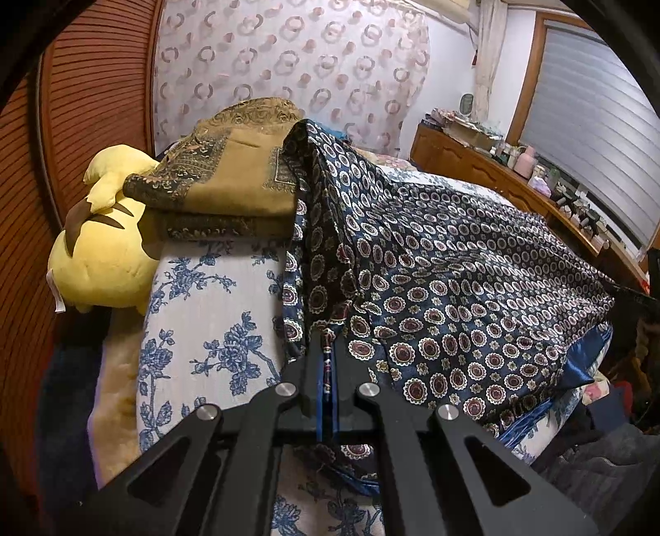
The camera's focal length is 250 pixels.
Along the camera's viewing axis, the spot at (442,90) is 175.4 cm out.
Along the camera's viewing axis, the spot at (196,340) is 13.3 cm out.
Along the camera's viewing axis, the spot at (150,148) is 88.0 cm out.
